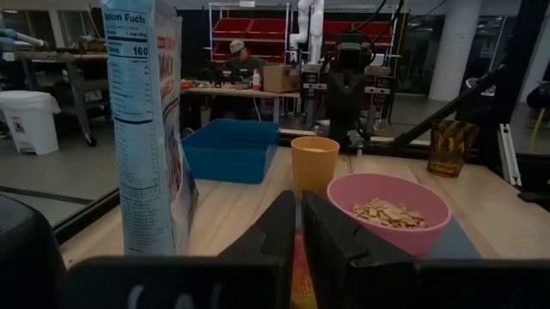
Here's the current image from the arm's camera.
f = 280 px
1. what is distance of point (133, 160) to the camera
0.240 meters
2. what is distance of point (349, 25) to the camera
4.054 meters
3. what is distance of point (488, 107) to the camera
0.651 meters
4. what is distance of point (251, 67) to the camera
3.294 meters
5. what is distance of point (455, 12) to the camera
4.593 meters
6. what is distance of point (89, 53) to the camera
3.353 meters
